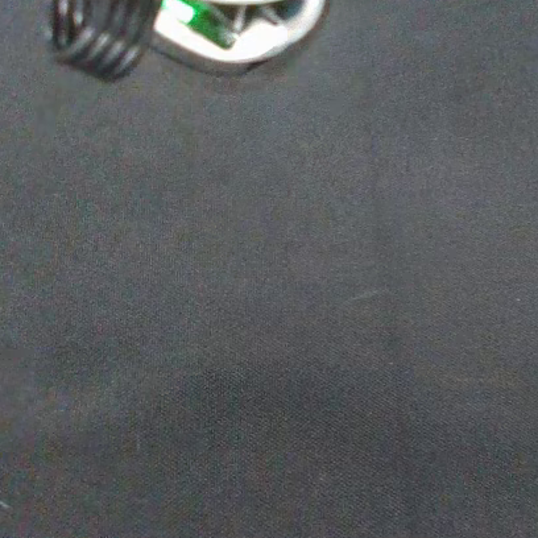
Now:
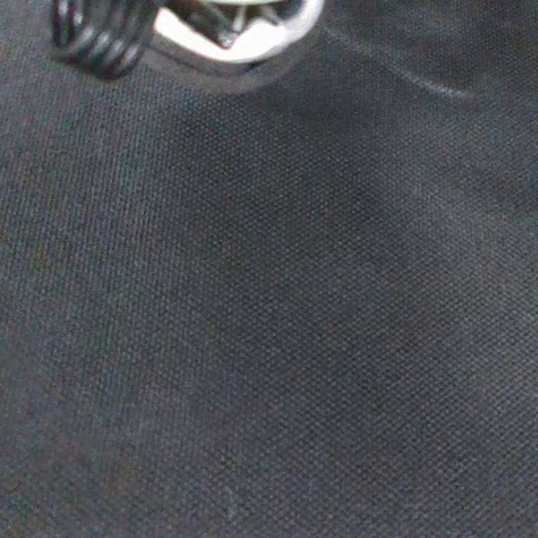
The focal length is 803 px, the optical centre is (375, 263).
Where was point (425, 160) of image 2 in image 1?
[255, 238]
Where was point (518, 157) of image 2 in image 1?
[314, 231]
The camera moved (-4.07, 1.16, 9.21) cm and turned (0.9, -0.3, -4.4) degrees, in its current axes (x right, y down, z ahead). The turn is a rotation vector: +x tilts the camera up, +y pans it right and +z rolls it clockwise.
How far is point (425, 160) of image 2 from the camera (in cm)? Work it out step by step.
In image 1: (255, 238)
Lens distortion: small
Without the rotation = (255, 238) rotated by (-0.9, 0.3, 4.4) degrees = (261, 242)
Disparity in x = 261 - 425 = -164 px
Pixels from centre = 261 - 375 = -114 px
Depth = (focal length · move right - pixels from centre · move ahead) / disparity = (803 · (-4.07) - (-114) · 9.21) / (-164) = (-3268.21 - (-1049.94)) / (-164) = -2218.27 / (-164) = 13.5 cm
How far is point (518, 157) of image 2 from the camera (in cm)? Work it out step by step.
In image 1: (314, 231)
Lens distortion: small
Without the rotation = (314, 231) rotated by (-0.9, 0.3, 4.4) degrees = (320, 239)
Disparity in x = 320 - 518 = -198 px
Pixels from centre = 320 - 375 = -55 px
Depth = (focal length · move right - pixels from centre · move ahead) / disparity = (803 · (-4.07) - (-55) · 9.21) / (-198) = (-3268.21 - (-506.55)) / (-198) = -2761.66 / (-198) = 13.9 cm
